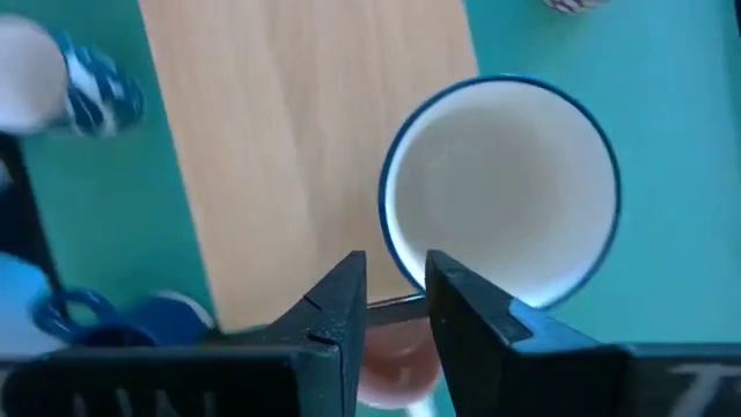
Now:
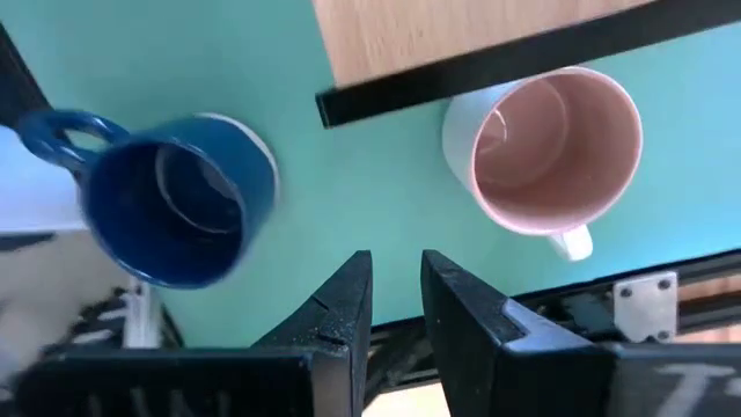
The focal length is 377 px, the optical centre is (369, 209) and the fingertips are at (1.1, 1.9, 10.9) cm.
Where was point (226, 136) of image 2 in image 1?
[175, 316]
